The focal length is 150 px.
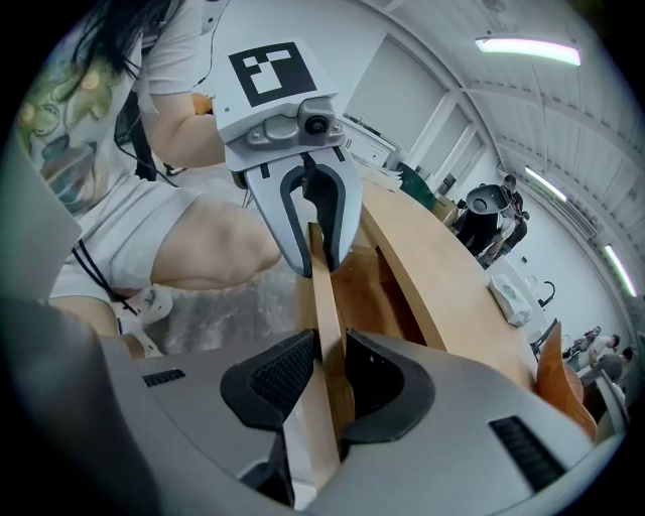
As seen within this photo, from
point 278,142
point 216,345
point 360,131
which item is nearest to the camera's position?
point 278,142

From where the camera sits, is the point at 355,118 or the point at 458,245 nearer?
the point at 458,245

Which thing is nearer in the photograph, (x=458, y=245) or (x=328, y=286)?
(x=328, y=286)

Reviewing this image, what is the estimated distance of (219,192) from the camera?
865mm

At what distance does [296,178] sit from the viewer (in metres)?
0.12

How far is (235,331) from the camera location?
1.327ft

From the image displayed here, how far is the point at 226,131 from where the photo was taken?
8.0 cm

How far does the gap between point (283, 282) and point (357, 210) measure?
20.59 inches

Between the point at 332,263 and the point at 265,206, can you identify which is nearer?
the point at 265,206

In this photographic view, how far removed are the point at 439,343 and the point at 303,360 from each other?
0.10m

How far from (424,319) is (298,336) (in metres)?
0.10

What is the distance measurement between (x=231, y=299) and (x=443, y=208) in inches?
148.66

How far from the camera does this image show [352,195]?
128 millimetres

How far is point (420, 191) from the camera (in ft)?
7.28

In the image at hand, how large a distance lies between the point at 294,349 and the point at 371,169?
18.66 inches

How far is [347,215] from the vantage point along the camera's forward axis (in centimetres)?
12.8

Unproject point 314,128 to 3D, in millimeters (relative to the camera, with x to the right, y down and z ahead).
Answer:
(-11, -97, 95)

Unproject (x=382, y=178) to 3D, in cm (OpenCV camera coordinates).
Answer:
(16.8, -24.7, 43.5)

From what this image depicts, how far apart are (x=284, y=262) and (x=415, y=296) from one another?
1.946 feet

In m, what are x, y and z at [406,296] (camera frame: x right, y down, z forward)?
(0.074, 0.038, 0.134)

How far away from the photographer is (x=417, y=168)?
274.6 cm

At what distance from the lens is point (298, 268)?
0.12 m

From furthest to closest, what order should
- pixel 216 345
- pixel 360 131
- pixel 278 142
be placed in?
pixel 360 131 > pixel 216 345 > pixel 278 142
